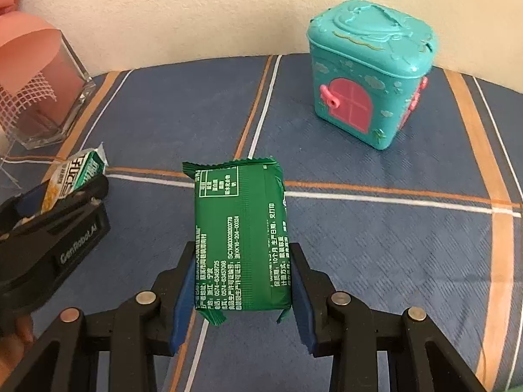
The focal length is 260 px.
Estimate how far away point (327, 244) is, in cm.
15.1
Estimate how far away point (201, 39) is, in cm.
26.9
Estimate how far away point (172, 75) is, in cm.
28.4
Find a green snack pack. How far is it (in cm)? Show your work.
Location: (240, 211)
Edge pixels: (196, 244), (287, 237)
Apparent size = √((287 − 196)² + (244 − 237)²) = 91 px
Physical size ≈ 3.9 cm
Distance = focal length × physical size / apparent size = 260 × 3.9 / 91 = 11.1 cm
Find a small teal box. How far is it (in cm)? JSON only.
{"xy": [373, 53], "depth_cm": 12.0}
